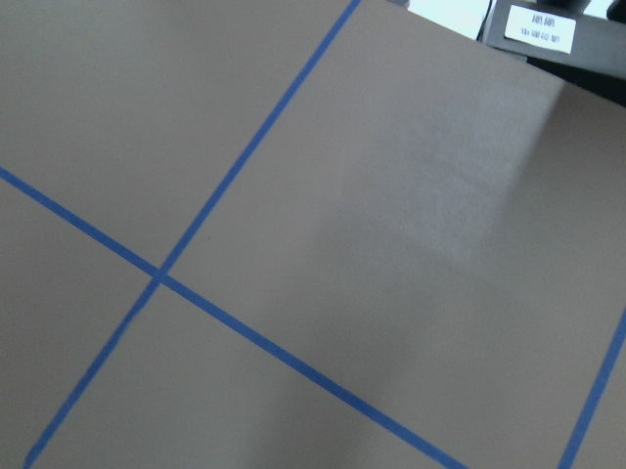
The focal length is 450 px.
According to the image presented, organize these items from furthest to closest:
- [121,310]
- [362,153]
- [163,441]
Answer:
1. [362,153]
2. [121,310]
3. [163,441]

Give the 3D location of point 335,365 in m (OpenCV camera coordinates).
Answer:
(0.020, 0.122, 0.416)

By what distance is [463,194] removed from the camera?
0.457 meters

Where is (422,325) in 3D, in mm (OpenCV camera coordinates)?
(101, 87, 423)

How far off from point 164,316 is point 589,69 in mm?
550

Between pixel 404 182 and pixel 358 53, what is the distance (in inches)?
6.44

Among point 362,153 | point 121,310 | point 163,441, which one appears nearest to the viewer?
point 163,441

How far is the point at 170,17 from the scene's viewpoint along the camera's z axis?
21.17 inches

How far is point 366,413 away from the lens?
403 millimetres

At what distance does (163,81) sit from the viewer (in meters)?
0.512

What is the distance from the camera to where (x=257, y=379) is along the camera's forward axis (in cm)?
41.6

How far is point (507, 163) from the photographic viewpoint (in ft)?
1.524

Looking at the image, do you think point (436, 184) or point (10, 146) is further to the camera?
point (10, 146)

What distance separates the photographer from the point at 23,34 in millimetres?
541

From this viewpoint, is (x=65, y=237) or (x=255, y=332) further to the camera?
(x=65, y=237)

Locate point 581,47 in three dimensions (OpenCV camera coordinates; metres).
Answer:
(0.320, -0.223, 0.539)

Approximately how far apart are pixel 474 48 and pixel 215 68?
11.50 inches

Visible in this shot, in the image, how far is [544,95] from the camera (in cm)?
48.4

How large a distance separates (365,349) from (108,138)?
1.160 ft

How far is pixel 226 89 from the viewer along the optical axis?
505 mm

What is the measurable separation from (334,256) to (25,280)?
1.016ft

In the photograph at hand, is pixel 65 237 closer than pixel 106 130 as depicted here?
Yes

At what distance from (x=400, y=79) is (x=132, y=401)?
0.425 metres
